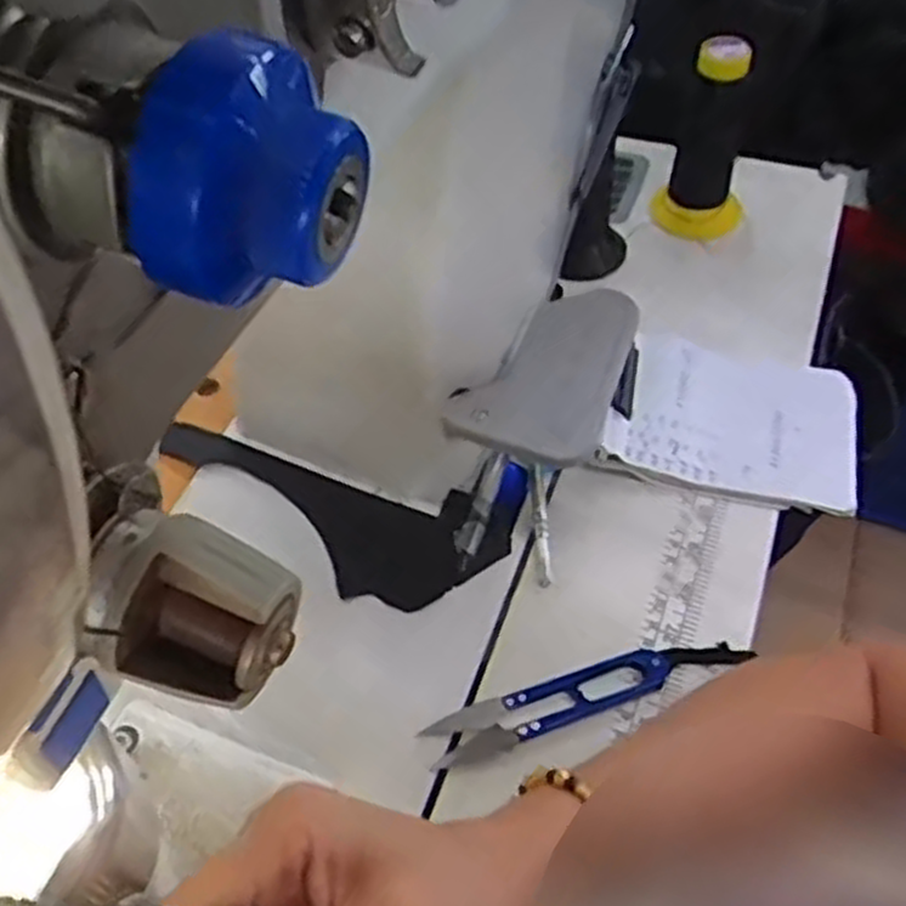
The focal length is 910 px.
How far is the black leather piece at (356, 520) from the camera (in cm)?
47.6
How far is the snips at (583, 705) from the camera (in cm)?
43.2
